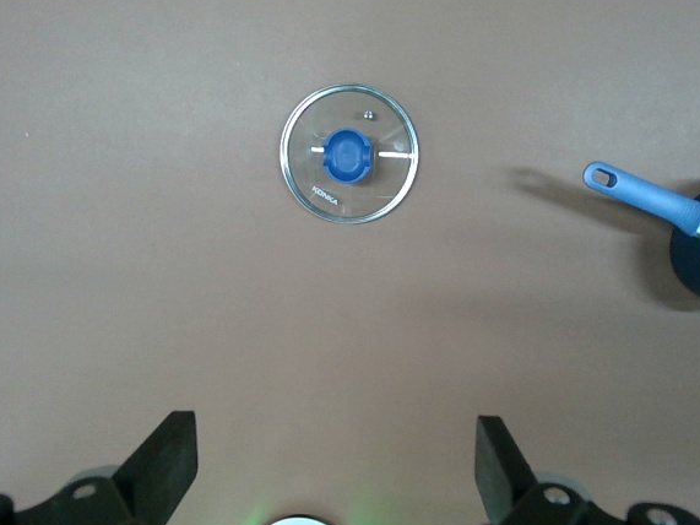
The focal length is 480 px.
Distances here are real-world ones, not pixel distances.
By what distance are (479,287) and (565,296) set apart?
0.116m

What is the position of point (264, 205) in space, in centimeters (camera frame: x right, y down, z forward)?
(-11.1, -7.4, 62.0)

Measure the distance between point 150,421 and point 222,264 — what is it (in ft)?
0.861

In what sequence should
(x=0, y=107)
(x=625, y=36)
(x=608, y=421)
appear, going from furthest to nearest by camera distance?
1. (x=608, y=421)
2. (x=0, y=107)
3. (x=625, y=36)

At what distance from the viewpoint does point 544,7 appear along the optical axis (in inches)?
21.85

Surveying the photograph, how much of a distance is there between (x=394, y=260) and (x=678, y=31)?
44.1 cm

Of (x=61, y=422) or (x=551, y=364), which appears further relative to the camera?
(x=61, y=422)

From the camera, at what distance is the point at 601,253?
611 millimetres

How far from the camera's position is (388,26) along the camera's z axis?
0.568 metres

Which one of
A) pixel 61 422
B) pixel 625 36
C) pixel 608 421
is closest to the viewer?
pixel 625 36

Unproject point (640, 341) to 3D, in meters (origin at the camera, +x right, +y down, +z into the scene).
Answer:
(0.398, 0.108, 0.632)

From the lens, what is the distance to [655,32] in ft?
1.817

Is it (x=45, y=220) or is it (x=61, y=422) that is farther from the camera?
(x=61, y=422)

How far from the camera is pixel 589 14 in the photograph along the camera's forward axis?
554 millimetres

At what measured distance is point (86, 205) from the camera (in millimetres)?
632

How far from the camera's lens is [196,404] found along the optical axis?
26.95 inches

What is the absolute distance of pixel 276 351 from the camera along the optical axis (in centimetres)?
66.2

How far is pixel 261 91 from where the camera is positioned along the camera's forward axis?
1.938 feet

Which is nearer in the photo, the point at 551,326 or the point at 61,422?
the point at 551,326

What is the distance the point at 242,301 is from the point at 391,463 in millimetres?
319

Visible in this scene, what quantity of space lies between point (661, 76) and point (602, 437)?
1.603 ft

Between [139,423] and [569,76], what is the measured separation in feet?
2.452

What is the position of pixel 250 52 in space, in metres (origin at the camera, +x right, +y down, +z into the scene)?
(-0.121, -0.257, 0.582)
